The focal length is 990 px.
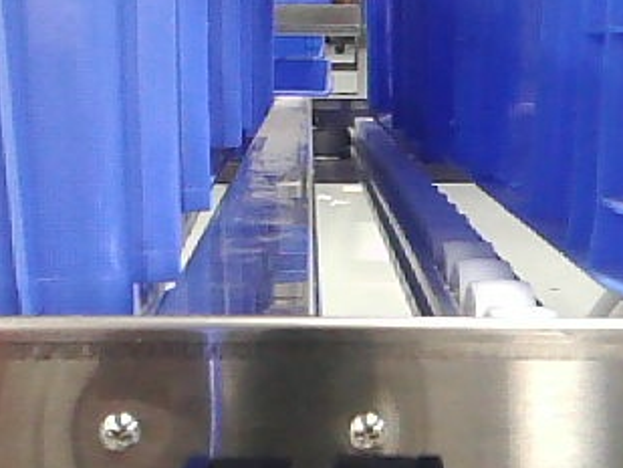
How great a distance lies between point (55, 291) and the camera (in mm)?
254

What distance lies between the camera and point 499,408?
0.242m

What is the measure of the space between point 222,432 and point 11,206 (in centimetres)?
7.7

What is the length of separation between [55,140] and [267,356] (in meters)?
0.080

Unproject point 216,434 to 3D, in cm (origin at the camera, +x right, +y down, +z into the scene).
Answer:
(-2.3, 4.9, 24.4)

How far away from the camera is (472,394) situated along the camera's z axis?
0.793ft

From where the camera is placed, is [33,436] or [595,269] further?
[595,269]

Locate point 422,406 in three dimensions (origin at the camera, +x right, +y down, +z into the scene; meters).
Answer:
(0.027, 0.042, 0.241)

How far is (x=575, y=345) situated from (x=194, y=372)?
94mm

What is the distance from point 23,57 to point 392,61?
0.622m

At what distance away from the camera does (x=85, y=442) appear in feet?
0.808

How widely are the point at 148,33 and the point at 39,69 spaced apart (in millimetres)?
32

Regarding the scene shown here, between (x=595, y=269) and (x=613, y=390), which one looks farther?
(x=595, y=269)

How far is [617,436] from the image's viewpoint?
0.244 metres

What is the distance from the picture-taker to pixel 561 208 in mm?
356

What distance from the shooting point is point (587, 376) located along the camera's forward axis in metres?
0.246

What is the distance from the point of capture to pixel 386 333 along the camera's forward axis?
0.794ft

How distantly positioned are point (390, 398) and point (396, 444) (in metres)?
0.011

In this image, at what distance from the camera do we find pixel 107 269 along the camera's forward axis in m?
0.271

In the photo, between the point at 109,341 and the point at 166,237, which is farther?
the point at 166,237

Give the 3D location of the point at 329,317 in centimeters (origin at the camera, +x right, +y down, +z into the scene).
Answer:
(0.5, 2.1, 24.4)
